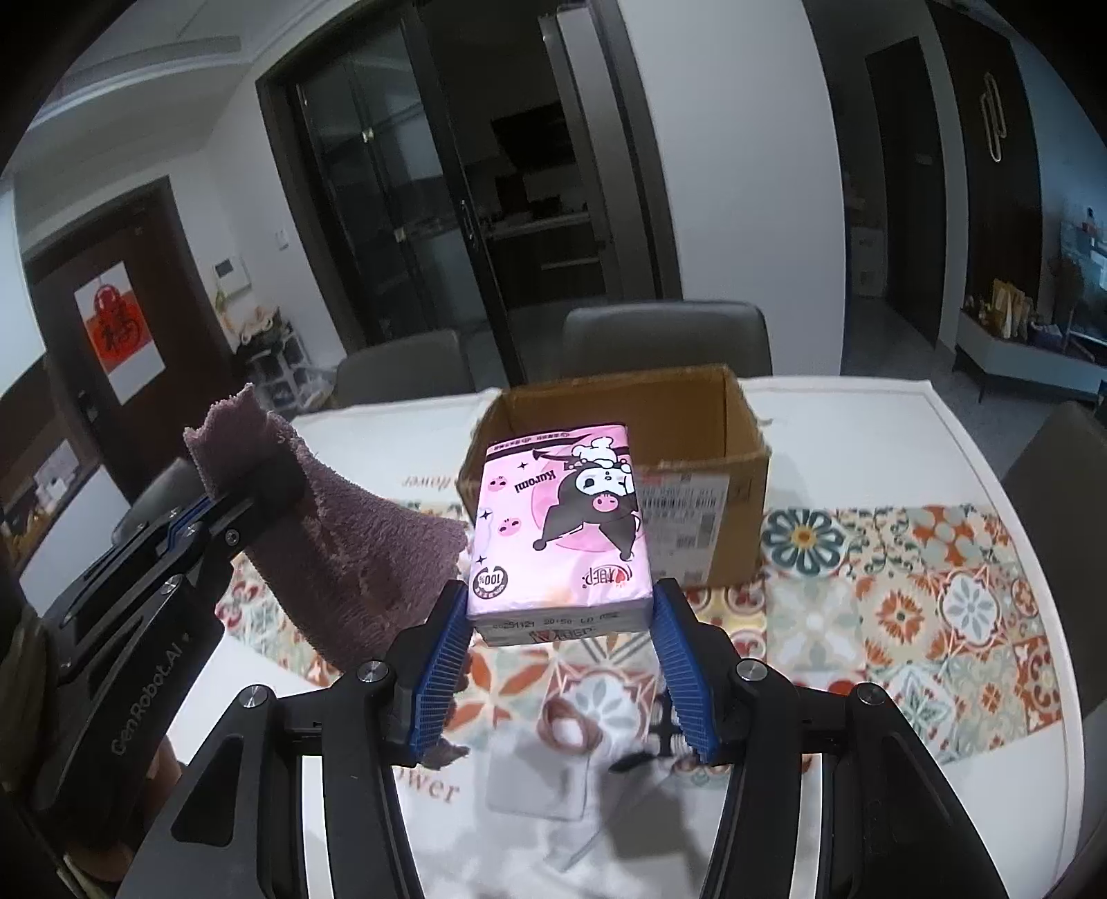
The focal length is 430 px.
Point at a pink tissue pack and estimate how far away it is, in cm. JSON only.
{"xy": [559, 541], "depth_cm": 11.1}
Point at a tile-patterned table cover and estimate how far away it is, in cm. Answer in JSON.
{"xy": [912, 600], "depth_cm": 28.0}
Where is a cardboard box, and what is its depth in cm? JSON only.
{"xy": [697, 445], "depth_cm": 42.2}
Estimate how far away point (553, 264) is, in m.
3.142
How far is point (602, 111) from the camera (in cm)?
104.3
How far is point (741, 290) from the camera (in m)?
1.223
